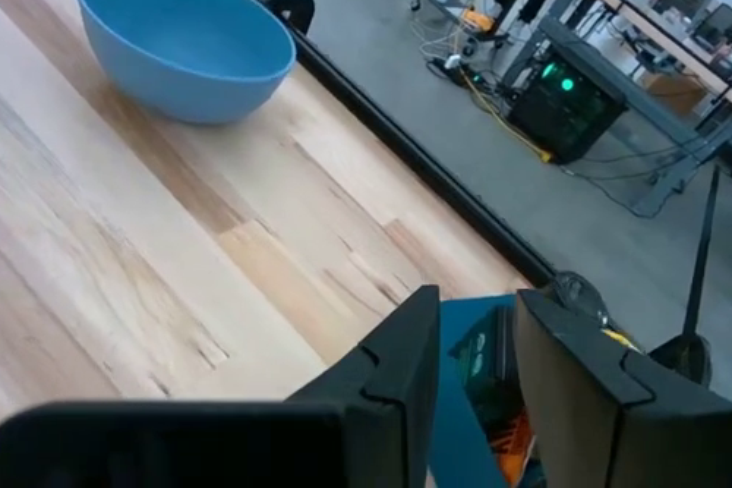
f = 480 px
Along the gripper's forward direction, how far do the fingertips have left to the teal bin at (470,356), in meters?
Approximately 0.158 meters.
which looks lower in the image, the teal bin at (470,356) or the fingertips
The teal bin at (470,356).
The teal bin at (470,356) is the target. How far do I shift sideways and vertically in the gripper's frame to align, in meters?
Right 0.011 meters and down 0.126 meters.
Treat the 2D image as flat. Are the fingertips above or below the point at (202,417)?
Above.
